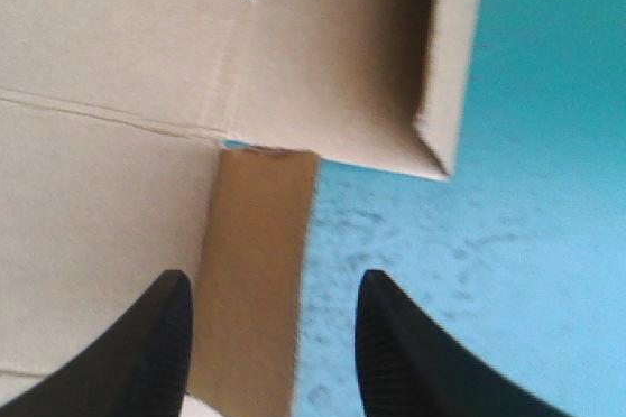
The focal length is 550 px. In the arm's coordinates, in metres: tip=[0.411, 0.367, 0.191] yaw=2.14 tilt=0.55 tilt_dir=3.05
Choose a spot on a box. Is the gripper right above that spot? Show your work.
Box: pixel (89, 62)
Where the gripper would land: (178, 260)
Gap right in the image ≈ -0.035 m
Gap up in the image ≈ 0.075 m
Image right, in the arm's axes = (cos(yaw), sin(yaw)) = (cos(2.14), sin(2.14)) = (-0.539, 0.842)
Image up, in the arm's axes = (-sin(yaw), cos(yaw)) = (-0.842, -0.539)
Move = gap right · image right + gap up · image up = -0.035 · (-0.539, 0.842) + 0.075 · (-0.842, -0.539) = (-0.044, -0.070) m
Target = tip + move = (0.411, 0.367) + (-0.044, -0.070) = (0.367, 0.297) m
Distance to move = √((-0.044)² + (-0.070)²) = 0.083 m
Lined up (within 0.02 m)? 0.083 ≥ 0.02, so no
